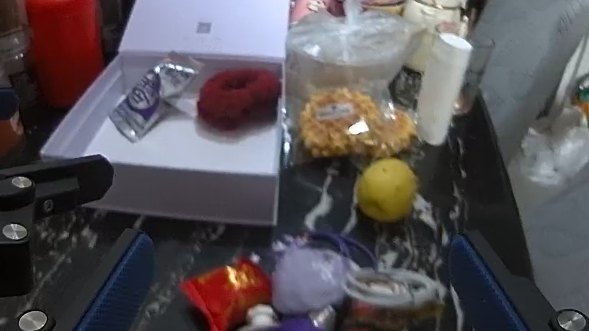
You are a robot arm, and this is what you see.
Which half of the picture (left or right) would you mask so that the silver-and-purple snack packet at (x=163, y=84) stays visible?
right
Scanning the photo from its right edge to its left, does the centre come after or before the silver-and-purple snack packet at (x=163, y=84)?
before
